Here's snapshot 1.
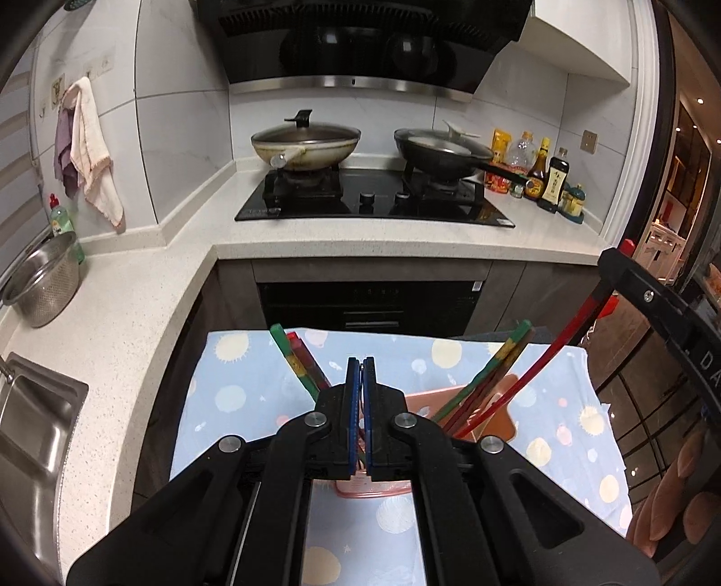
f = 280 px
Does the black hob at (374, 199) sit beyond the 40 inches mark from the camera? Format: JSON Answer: {"estimate": false}
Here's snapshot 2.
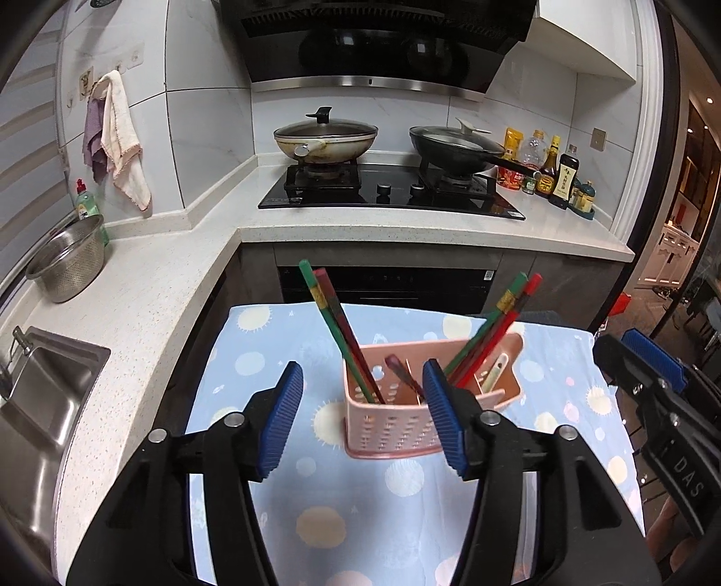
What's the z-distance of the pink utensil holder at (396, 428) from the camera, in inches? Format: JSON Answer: {"estimate_in": 9.0}
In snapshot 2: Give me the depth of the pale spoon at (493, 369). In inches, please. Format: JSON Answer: {"estimate_in": 11.2}
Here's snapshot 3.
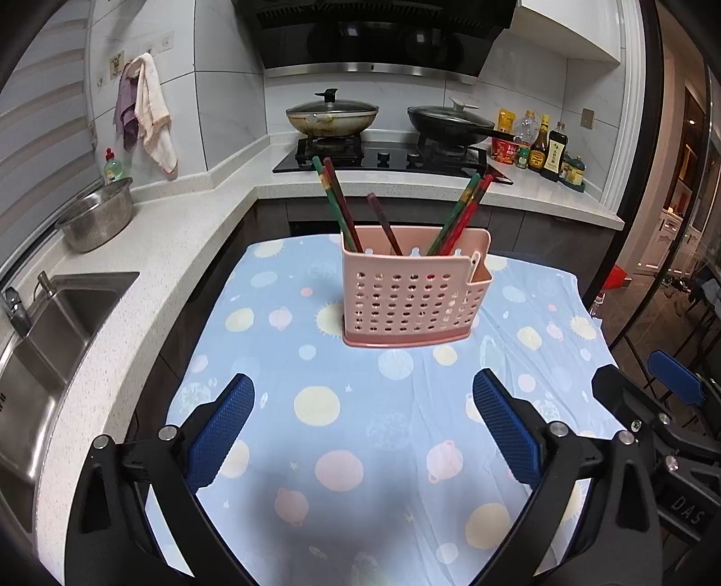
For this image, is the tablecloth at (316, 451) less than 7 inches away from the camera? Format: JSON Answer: {"estimate": false}
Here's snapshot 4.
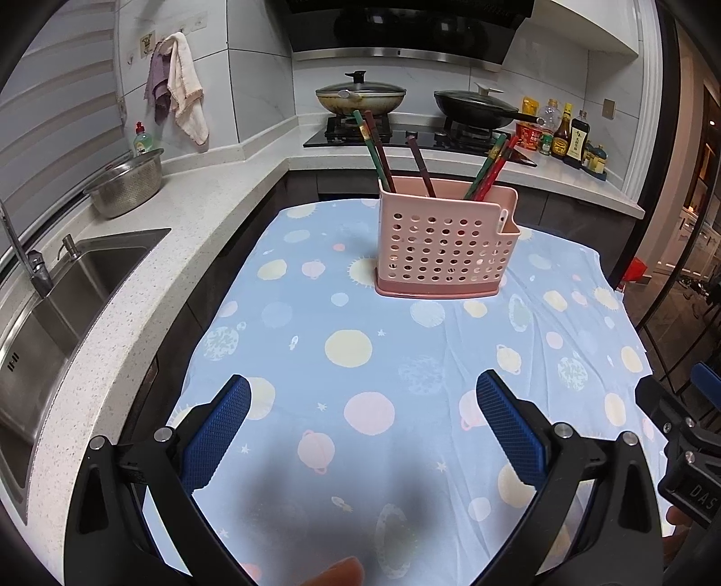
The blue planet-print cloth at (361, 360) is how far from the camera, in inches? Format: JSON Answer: {"estimate_in": 11.7}
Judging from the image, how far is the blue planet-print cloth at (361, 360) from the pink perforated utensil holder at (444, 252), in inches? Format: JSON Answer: {"estimate_in": 6.3}
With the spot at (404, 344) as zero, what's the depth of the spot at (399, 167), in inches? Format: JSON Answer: {"estimate_in": 14.4}
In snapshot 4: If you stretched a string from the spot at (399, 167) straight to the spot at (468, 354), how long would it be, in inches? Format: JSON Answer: {"estimate_in": 21.8}
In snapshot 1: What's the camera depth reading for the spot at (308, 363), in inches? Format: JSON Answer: {"estimate_in": 6.6}
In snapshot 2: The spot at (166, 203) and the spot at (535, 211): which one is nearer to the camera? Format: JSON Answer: {"estimate": "spot at (166, 203)"}
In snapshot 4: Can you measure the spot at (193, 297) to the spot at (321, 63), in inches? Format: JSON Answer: {"estimate_in": 45.0}
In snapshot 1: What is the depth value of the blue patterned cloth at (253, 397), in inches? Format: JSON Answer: {"estimate_in": 13.4}
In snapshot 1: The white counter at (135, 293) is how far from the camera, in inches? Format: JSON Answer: {"estimate_in": 15.7}
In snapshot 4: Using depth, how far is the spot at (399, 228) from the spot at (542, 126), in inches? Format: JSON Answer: {"estimate_in": 47.0}
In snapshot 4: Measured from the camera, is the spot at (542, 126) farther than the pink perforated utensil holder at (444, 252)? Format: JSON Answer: {"estimate": true}
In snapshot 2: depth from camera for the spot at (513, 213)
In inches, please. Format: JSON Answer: {"estimate_in": 27.9}
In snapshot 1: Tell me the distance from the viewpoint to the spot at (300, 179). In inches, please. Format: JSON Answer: {"estimate_in": 29.7}
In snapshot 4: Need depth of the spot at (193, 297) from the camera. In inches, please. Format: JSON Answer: {"estimate_in": 14.7}
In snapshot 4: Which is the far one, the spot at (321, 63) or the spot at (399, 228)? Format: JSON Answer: {"estimate": "spot at (321, 63)"}
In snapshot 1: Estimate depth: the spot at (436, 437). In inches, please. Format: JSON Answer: {"estimate_in": 2.8}
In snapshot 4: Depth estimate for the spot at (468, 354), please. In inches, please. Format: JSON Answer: {"estimate_in": 11.8}
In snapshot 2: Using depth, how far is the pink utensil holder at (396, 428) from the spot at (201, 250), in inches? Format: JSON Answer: {"estimate_in": 20.1}
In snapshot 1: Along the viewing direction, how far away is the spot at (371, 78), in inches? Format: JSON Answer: {"estimate_in": 29.0}
